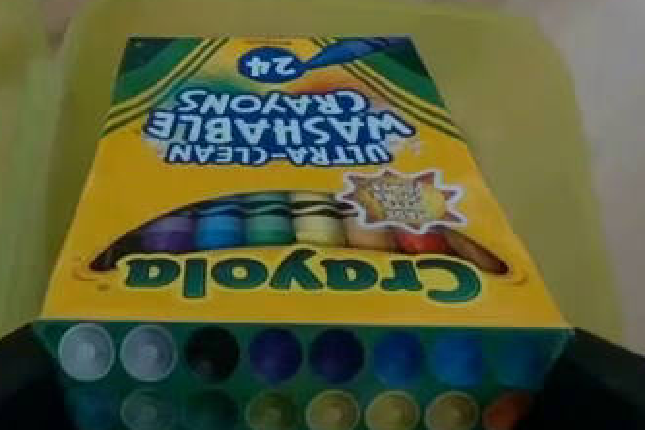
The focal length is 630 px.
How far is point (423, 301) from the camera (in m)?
0.083
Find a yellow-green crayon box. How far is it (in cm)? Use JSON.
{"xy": [301, 318], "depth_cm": 7.9}
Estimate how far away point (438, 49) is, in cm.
22.8
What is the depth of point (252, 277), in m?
0.086
